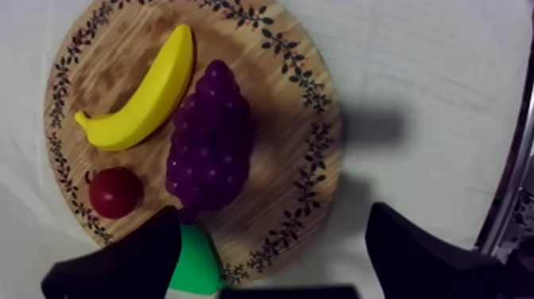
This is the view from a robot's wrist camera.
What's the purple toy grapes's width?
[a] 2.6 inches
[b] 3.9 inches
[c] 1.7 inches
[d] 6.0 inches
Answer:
a
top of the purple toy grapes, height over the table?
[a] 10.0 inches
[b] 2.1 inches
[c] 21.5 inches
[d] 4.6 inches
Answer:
b
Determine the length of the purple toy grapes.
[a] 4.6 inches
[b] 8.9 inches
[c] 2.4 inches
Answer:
a
